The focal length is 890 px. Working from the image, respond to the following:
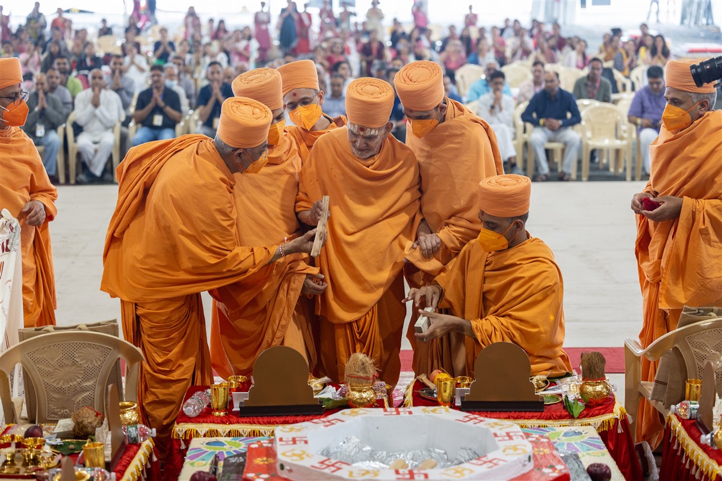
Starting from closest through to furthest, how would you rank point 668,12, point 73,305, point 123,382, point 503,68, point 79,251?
point 123,382, point 73,305, point 79,251, point 503,68, point 668,12

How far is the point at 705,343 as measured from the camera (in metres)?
4.11

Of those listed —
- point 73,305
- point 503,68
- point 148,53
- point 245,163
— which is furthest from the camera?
point 148,53

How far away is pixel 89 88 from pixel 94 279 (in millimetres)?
5614

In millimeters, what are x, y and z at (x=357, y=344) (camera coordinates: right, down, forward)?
(-18, 549, 4715)

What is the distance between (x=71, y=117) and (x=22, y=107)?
26.0 ft

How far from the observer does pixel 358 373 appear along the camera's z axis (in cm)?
404

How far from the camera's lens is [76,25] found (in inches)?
896

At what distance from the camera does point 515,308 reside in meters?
4.22

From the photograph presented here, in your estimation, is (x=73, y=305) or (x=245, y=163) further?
(x=73, y=305)

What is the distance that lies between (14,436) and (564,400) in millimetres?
2360

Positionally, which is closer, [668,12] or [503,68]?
[503,68]

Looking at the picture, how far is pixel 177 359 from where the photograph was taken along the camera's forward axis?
14.7 ft

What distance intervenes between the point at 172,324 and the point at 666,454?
241 cm

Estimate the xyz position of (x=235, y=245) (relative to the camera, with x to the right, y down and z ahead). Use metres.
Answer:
(-0.62, 0.03, 4.41)

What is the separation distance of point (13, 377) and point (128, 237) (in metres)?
1.40

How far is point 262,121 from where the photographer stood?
167 inches

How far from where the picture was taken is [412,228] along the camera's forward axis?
15.8 feet

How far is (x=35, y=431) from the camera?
366 centimetres

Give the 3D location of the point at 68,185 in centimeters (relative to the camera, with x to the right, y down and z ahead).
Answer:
(-413, -78, 1259)

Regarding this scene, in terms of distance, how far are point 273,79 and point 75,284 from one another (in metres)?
4.35

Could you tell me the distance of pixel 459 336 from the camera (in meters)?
4.41

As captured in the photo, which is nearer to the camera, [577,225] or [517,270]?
[517,270]
